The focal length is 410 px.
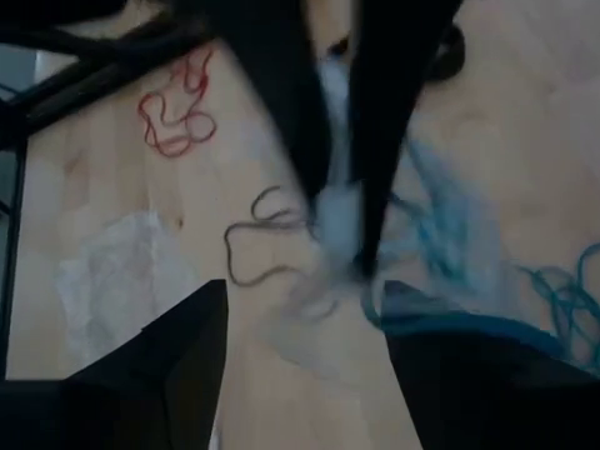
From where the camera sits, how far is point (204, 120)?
1.522 ft

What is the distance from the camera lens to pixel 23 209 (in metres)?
0.51

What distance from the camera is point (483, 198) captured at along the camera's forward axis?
336 mm

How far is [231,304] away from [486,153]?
25.4cm

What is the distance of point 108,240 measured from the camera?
1.445 ft

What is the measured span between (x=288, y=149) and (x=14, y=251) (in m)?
0.54

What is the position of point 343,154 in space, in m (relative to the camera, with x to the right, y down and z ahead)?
(0.009, -0.015, 0.089)

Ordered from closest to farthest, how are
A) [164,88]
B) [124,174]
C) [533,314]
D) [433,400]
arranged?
1. [433,400]
2. [533,314]
3. [124,174]
4. [164,88]

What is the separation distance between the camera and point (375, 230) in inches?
3.79

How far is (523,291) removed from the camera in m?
0.30

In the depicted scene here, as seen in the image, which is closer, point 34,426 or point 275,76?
point 34,426

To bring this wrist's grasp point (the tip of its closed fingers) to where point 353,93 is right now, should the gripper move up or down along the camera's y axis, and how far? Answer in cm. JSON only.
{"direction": "up", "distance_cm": 4.6}

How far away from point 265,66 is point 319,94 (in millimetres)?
12

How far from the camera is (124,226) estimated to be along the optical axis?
0.44 m

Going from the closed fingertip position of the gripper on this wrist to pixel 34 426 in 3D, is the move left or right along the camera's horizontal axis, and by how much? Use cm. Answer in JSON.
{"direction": "left", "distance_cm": 2.4}

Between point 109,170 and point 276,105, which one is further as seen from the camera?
point 109,170

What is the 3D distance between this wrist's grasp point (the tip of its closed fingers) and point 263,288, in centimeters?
25.8

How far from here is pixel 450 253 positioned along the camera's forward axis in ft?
1.07

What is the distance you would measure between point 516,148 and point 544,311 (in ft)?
0.43

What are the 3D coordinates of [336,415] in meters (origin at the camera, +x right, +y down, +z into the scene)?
(0.027, 0.143, 0.306)

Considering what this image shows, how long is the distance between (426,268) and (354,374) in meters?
0.10

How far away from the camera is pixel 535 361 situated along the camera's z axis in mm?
65

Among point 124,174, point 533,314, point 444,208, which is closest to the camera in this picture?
point 533,314

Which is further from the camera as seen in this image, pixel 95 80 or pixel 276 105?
pixel 95 80

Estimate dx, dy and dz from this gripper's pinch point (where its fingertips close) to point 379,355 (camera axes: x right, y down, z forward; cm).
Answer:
(5.9, 8.0, 20.4)

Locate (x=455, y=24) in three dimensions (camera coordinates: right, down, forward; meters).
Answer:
(0.148, -0.192, 0.400)
